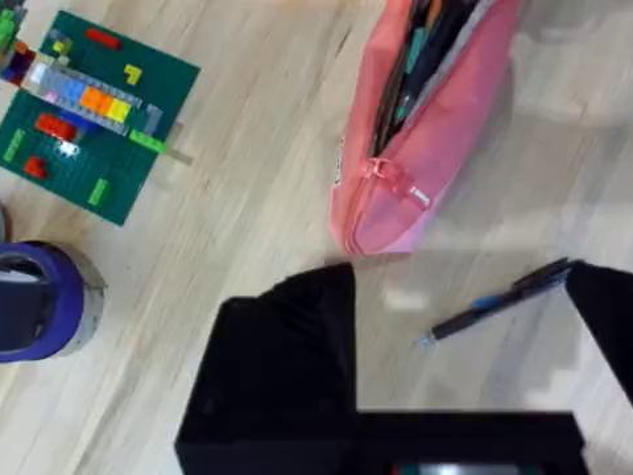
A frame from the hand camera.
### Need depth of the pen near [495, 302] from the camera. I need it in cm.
Roughly 36.9 cm.

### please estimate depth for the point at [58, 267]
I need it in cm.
40.2 cm from the camera.

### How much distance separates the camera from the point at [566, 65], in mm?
Depth: 385 mm.

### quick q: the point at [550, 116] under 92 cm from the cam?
yes

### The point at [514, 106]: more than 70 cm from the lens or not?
no

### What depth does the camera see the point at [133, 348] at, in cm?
Depth: 43.1 cm.

